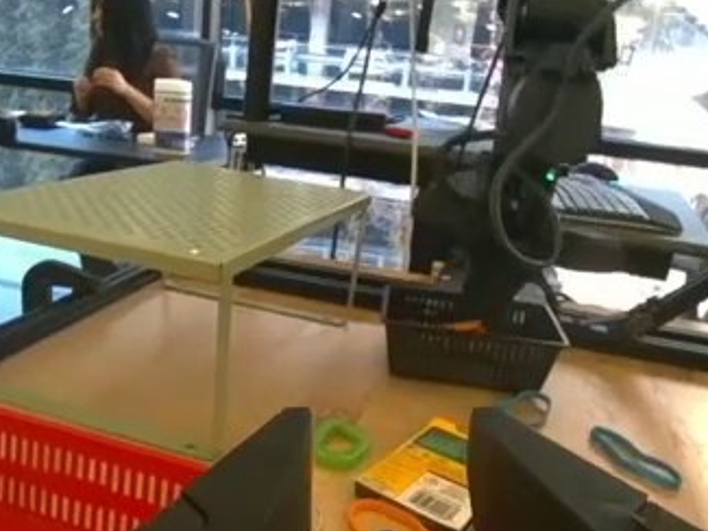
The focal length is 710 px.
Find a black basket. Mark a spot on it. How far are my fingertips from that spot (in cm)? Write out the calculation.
Where the fingertips would meet: at (387, 441), depth ≈ 11.0 cm
Black basket: at (502, 357), depth ≈ 58.0 cm
Ahead = object depth - fingertip depth = 58.0 - 11.0 = 47.0 cm
Right of the fingertips ≈ 13.8 cm
Down from the fingertips ≈ 1.3 cm
Distance = √(ahead² + right² + down²) = √(47.0² + 13.8² + 1.3²) = 49.0 cm
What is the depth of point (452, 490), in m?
0.430
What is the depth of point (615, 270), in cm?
100.3
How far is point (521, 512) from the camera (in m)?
0.083
